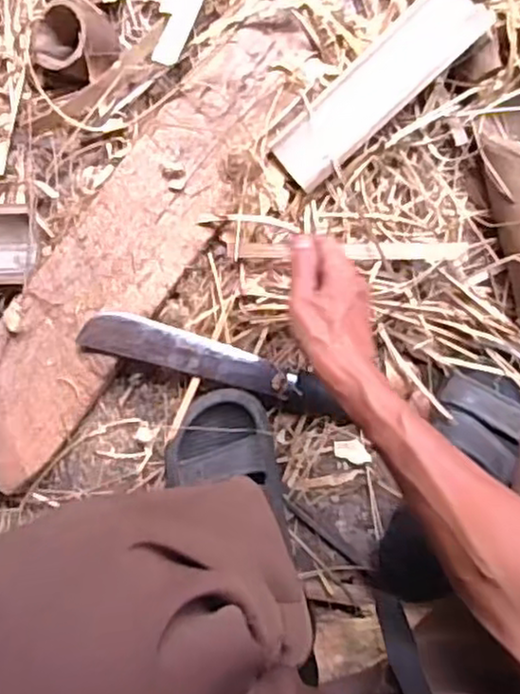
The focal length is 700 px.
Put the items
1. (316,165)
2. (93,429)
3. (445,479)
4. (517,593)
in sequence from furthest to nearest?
(93,429), (316,165), (445,479), (517,593)

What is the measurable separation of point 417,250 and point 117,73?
1.186 feet

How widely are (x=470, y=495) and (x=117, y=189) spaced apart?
448 millimetres

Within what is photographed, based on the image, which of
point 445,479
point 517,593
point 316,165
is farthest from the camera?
point 316,165

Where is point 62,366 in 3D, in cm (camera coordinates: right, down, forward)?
(-19.8, 1.9, 69.7)

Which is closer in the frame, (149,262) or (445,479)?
(445,479)

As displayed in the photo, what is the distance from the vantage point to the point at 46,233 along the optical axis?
712 millimetres

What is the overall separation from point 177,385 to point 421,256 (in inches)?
10.83

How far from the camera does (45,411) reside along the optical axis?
2.299 ft

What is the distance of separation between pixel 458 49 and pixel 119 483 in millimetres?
539

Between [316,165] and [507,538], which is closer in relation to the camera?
[507,538]

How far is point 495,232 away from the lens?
69.3 cm

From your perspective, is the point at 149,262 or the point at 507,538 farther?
the point at 149,262

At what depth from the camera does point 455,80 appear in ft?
2.17

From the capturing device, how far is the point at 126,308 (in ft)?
2.25

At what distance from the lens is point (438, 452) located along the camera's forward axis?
1.498 ft

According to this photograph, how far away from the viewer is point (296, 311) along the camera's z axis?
0.53 m

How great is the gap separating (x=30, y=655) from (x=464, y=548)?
282mm

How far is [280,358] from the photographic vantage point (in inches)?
27.85

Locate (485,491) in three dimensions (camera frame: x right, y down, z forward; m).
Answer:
(0.137, 0.087, 0.432)

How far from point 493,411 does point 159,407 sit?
32.9 cm

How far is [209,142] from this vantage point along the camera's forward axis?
2.228 feet

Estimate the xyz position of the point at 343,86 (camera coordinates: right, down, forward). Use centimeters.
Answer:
(8.0, -25.0, 65.5)
